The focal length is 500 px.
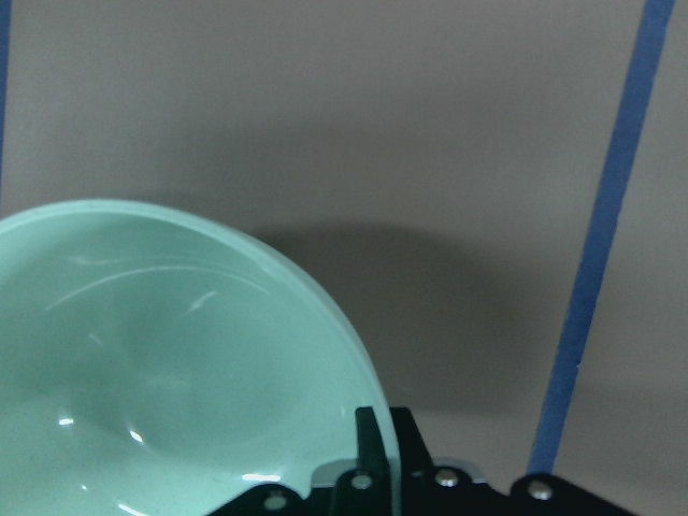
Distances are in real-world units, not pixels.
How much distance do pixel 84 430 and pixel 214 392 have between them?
50 mm

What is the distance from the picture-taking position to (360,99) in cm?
18.3

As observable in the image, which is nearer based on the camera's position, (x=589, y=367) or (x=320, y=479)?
(x=320, y=479)

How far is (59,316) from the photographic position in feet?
0.584

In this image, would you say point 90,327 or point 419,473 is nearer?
point 419,473

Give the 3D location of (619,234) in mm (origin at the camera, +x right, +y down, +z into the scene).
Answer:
(100, -9, 183)

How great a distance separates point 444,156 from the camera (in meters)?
0.184

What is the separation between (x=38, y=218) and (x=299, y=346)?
95mm

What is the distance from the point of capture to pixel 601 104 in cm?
17.7

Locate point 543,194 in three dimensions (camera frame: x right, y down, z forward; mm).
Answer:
(72, -24, 183)

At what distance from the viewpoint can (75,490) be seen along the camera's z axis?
18.3 centimetres

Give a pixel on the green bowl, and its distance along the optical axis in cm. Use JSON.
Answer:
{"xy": [162, 367], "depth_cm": 19.2}

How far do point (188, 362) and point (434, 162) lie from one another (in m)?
0.120

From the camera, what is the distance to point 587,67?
0.577ft

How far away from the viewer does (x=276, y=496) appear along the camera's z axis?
4.15 inches

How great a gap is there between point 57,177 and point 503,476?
8.41 inches

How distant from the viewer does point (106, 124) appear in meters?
0.192

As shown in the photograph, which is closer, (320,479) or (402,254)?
(320,479)
